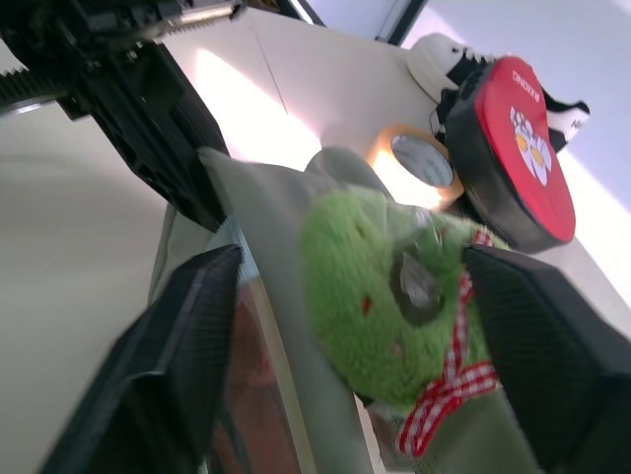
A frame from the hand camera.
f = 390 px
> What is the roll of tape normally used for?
Sticking or sealing things
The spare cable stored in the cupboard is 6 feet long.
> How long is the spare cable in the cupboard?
6 feet
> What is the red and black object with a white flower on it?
It looks like a small case or bag with a red top and dark sides.
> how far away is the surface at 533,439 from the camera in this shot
7.2 cm
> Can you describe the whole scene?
A fuzzy green plush item with a checked ribbon sits on grey fabric between the dark fingers of a gripper. Behind it are a roll of tape, a red and black case with a flower design, and a black and white shoe on a pale surface. Another black mechanical part is at the upper left, and bright patches of light fall across the surface.
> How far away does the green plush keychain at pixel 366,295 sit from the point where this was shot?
10.2 cm
